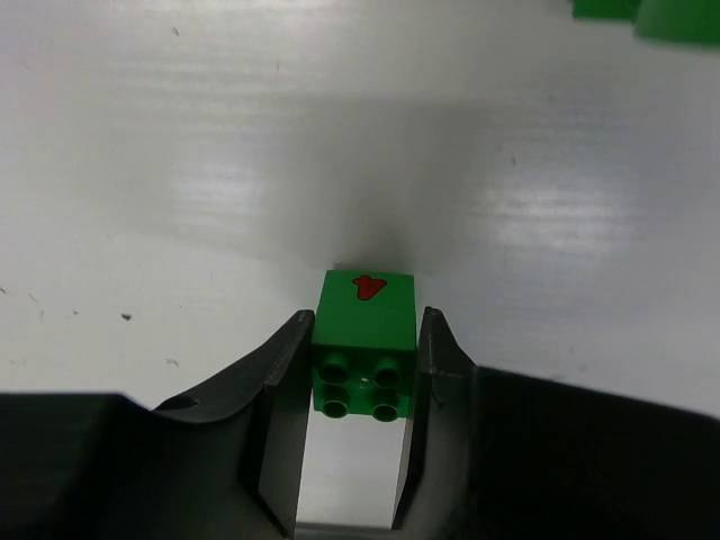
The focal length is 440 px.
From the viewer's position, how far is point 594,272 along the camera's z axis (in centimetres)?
16.0

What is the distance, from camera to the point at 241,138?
13.8cm

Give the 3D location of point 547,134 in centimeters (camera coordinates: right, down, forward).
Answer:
(5.7, -4.2, 13.3)

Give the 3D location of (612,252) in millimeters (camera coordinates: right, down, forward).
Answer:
(89, -8, 155)

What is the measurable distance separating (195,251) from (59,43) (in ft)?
0.241

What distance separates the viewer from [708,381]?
0.188 meters

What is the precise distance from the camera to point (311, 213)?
152 millimetres

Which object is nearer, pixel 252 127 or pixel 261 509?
pixel 261 509

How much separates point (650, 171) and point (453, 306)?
0.079 m

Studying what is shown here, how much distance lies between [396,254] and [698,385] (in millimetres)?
147

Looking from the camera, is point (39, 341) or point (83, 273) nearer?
point (83, 273)

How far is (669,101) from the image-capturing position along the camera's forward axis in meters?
0.126

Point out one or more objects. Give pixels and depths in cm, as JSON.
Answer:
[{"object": "green brick", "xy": [365, 326], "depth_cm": 13.7}]

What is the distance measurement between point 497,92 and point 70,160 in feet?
0.453

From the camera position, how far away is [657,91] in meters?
0.124

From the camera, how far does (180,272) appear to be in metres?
0.169

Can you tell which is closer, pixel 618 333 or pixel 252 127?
pixel 252 127

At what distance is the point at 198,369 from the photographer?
0.199 meters
